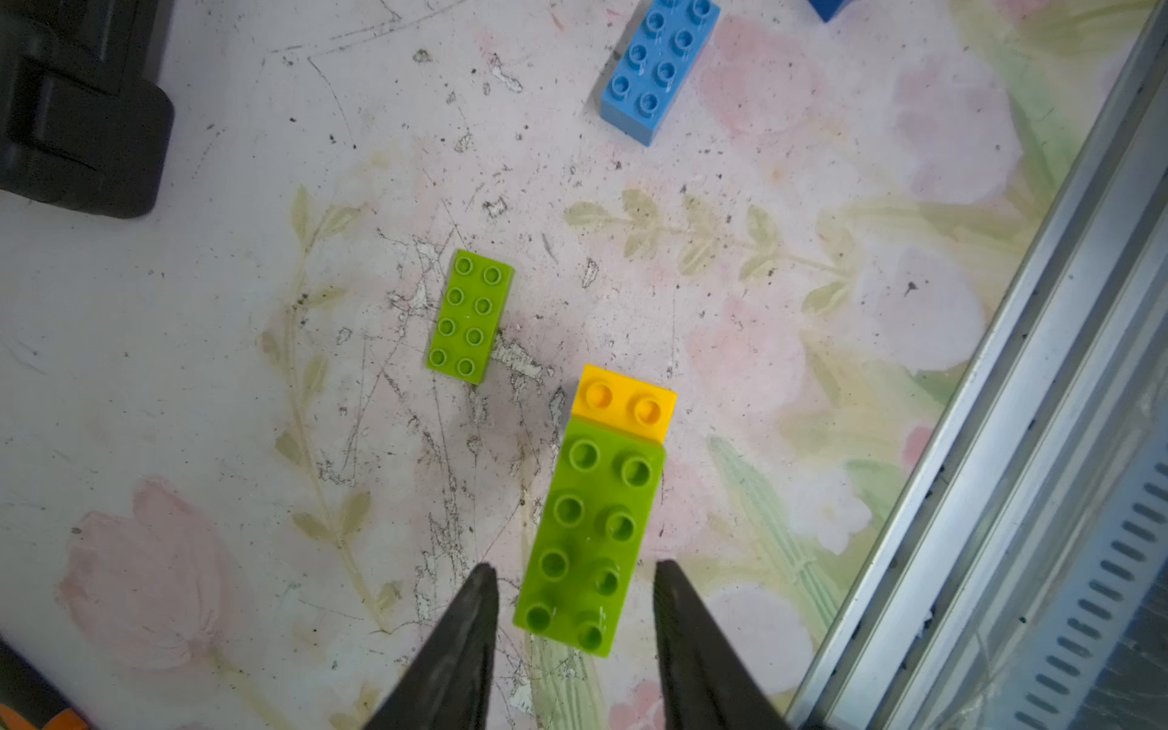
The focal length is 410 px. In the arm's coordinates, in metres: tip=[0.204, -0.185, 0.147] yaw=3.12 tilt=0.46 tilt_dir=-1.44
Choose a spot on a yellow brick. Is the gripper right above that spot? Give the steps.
Yellow brick: at (618, 401)
Going straight down, the gripper lands at: (581, 544)
Offset right in the image ≈ 0.010 m
Offset up in the image ≈ 0.036 m
Image right, in the arm's axes = (cos(yaw), sin(yaw)) = (cos(3.12), sin(3.12)) = (-1.000, 0.022)
Image up, in the arm's axes = (-sin(yaw), cos(yaw)) = (-0.022, -1.000)
Move = offset right × image right + offset up × image up = 0.010 × (-1.000, 0.022) + 0.036 × (-0.022, -1.000) = (-0.011, -0.036) m
Target = tip + move = (0.204, -0.185) + (-0.011, -0.036) = (0.193, -0.221) m
Distance to move = √((-0.011)² + (-0.036)²) = 0.038 m
Lined up (within 0.02 m)? 0.038 ≥ 0.02, so no
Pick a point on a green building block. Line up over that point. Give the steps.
Green building block: at (606, 477)
Going straight down, the gripper lands at: (581, 544)
Offset right in the image ≈ 0.007 m
Offset up in the image ≈ 0.017 m
Image right, in the arm's axes = (cos(yaw), sin(yaw)) = (cos(3.12), sin(3.12)) = (-1.000, 0.022)
Image up, in the arm's axes = (-sin(yaw), cos(yaw)) = (-0.022, -1.000)
Move = offset right × image right + offset up × image up = 0.007 × (-1.000, 0.022) + 0.017 × (-0.022, -1.000) = (-0.007, -0.017) m
Target = tip + move = (0.204, -0.185) + (-0.007, -0.017) = (0.197, -0.202) m
Distance to move = √((-0.007)² + (-0.017)²) = 0.018 m
Lined up already (within 0.02 m)? 0.018 < 0.02, so yes
